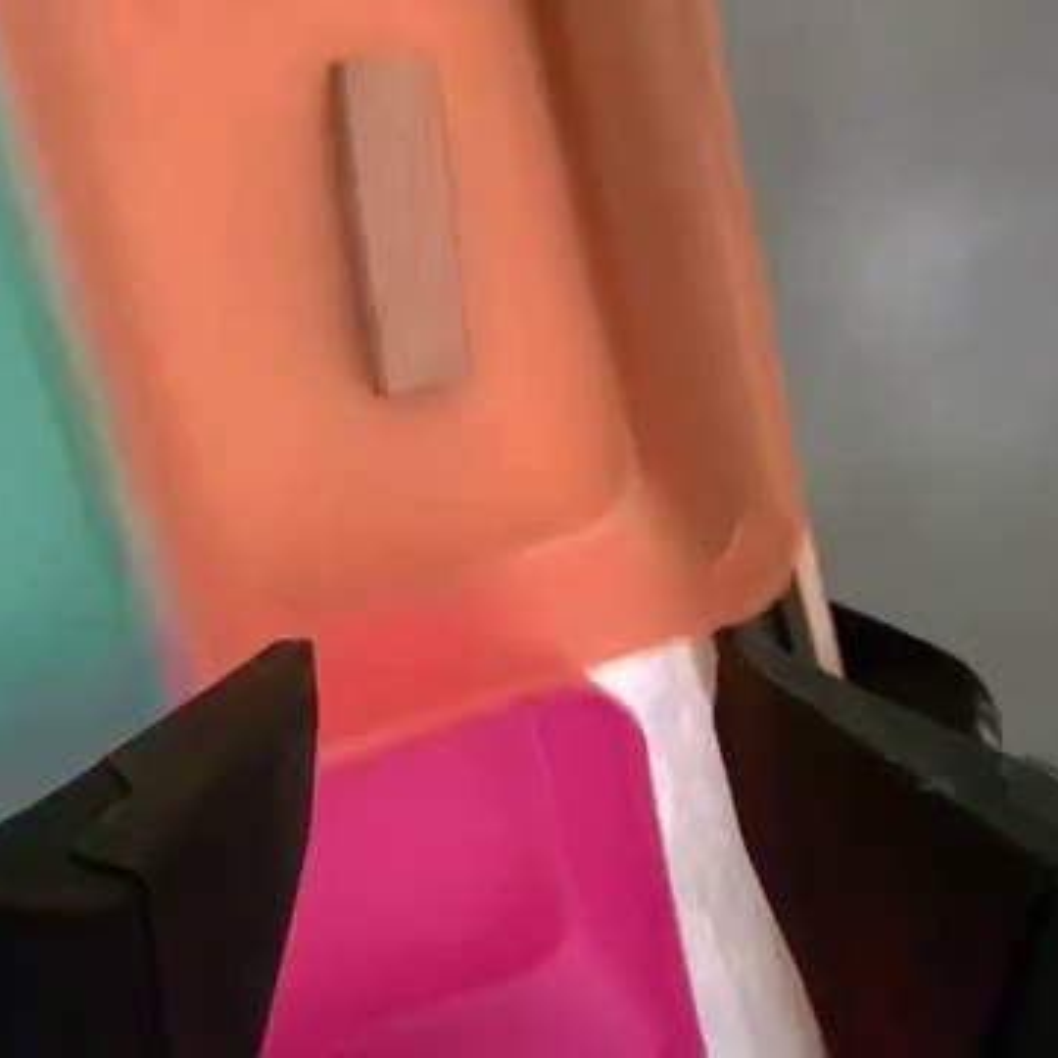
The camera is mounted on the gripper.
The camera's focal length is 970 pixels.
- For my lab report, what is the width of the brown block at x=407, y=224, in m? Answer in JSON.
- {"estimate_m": 0.026}
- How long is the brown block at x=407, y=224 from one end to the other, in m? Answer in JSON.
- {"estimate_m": 0.078}
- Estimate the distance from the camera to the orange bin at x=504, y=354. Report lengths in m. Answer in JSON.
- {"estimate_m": 0.251}
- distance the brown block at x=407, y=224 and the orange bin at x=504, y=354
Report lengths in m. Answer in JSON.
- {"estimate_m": 0.042}
